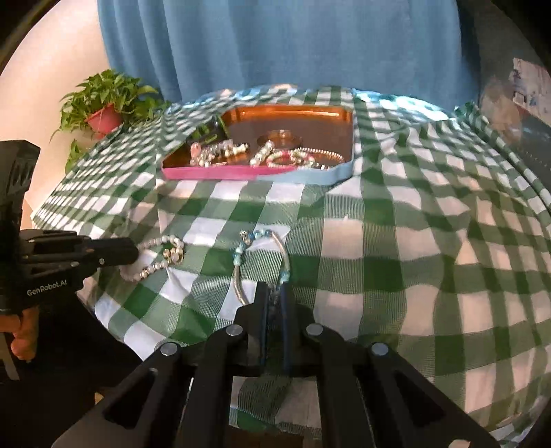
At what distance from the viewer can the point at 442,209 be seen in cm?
14.9

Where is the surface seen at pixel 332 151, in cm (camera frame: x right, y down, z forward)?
(7.3, -10.4, 24.5)

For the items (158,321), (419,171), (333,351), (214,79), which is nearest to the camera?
(333,351)

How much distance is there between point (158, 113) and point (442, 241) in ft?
2.68

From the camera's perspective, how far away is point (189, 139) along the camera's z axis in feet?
0.95

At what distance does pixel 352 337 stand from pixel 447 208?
0.15m

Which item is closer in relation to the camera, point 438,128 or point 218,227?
point 218,227

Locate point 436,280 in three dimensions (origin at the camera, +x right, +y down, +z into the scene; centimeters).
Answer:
(10.5, 3.0, 10.5)

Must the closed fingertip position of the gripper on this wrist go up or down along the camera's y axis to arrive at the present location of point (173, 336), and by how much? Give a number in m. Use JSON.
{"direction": "down", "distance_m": 0.028}

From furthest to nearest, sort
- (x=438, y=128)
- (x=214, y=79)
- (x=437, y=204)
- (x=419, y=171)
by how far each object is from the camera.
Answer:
1. (x=214, y=79)
2. (x=438, y=128)
3. (x=419, y=171)
4. (x=437, y=204)

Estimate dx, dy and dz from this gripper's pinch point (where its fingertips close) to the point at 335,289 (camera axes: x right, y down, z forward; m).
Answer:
(0.036, -0.002, -0.007)

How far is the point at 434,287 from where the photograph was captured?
102mm

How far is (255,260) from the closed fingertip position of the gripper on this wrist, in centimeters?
2.9

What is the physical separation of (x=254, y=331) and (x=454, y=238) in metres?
0.16

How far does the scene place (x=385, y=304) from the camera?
10.5cm

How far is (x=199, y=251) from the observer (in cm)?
15.9

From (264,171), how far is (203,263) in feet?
0.35

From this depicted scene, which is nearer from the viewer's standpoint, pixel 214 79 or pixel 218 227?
pixel 218 227

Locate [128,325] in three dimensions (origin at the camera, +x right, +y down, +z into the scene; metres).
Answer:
(-0.108, 0.068, 0.118)

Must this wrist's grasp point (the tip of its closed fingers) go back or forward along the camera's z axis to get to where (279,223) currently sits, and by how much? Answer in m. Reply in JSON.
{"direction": "forward", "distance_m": 0.038}

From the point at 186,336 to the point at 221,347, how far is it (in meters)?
0.06

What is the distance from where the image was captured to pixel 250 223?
173 millimetres

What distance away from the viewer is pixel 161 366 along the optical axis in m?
0.05

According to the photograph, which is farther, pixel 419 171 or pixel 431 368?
pixel 419 171

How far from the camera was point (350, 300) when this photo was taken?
0.12 metres

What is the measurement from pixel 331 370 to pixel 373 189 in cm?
16.2

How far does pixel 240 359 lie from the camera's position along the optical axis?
0.07m
